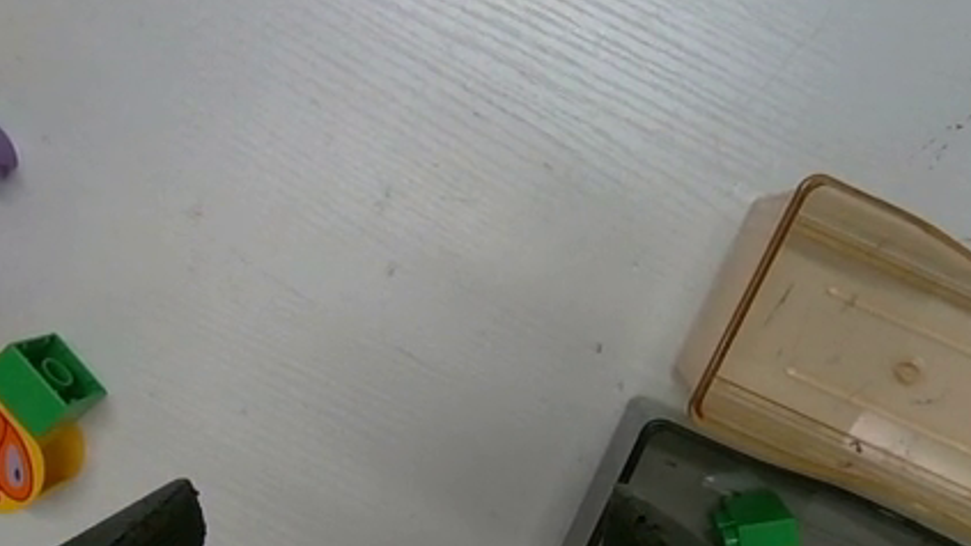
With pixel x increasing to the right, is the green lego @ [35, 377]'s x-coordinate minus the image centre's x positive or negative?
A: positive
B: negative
B
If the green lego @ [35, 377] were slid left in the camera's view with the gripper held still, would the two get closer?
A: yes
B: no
B
